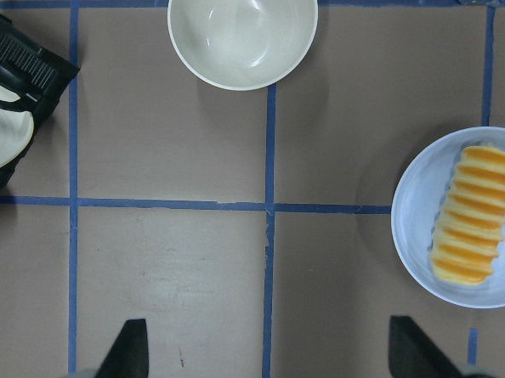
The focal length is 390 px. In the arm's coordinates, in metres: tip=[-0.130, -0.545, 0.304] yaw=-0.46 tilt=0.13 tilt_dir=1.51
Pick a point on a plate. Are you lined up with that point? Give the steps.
Plate: at (421, 191)
Spot straight below the gripper: (261, 233)
Gap right in the image ~ 0.185 m
Gap up in the image ~ 0.047 m
Image right, in the arm's axes = (cos(yaw), sin(yaw)) = (cos(-0.46), sin(-0.46)) = (0.896, -0.444)
Image up, in the arm's axes = (-sin(yaw), cos(yaw)) = (0.444, 0.896)
Move = gap right * image right + gap up * image up = 0.185 * (0.896, -0.444) + 0.047 * (0.444, 0.896) = (0.187, -0.040) m
New position = tip + move = (-0.130, -0.545) + (0.187, -0.040) = (0.057, -0.585) m
Distance to move = sqrt(0.187**2 + (-0.040)**2) = 0.191 m
Lined up (within 0.02 m)? 0.191 >= 0.02, so no
